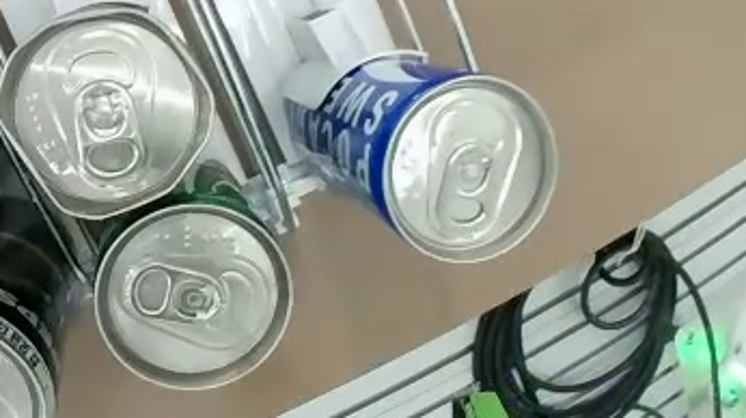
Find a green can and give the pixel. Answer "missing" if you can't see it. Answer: x=195, y=296
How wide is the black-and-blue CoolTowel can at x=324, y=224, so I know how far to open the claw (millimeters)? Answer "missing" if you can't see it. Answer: missing
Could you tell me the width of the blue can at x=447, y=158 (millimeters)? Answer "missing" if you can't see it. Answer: Probably around 44mm.
